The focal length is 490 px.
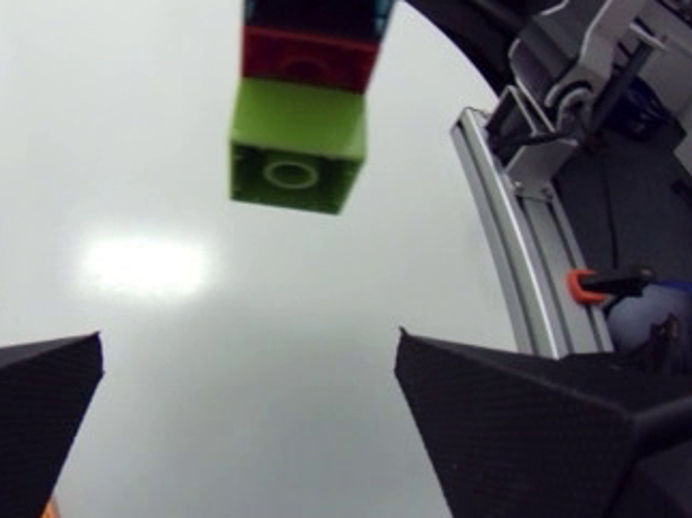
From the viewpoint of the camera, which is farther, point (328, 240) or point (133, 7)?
point (133, 7)

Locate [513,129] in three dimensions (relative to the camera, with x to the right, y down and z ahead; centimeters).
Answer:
(16.2, -11.7, 43.1)

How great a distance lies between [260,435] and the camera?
27.3 centimetres

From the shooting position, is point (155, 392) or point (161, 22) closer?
point (155, 392)

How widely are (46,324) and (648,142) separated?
3.167m

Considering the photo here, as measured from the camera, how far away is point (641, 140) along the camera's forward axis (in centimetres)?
243.2

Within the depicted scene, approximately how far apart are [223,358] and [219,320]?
2.7 centimetres

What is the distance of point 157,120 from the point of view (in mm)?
379

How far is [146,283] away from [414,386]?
0.774 ft

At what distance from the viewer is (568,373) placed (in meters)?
0.072

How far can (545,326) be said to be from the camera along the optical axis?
0.350m

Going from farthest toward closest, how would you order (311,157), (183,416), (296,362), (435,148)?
(435,148), (296,362), (183,416), (311,157)

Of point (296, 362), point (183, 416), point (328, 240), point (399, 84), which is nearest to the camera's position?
point (183, 416)

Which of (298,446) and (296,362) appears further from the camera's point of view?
(296,362)

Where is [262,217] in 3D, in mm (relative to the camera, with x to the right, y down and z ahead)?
(-63, -31, 361)

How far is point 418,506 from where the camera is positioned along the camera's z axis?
0.923 feet

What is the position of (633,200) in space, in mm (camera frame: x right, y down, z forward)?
(1390, -241, 2025)

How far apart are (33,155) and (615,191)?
89.36 inches

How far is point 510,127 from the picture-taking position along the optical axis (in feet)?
1.418

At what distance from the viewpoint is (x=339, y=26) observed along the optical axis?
0.095 m

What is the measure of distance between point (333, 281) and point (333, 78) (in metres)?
0.250

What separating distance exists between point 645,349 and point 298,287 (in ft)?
1.018

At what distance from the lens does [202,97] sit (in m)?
0.414
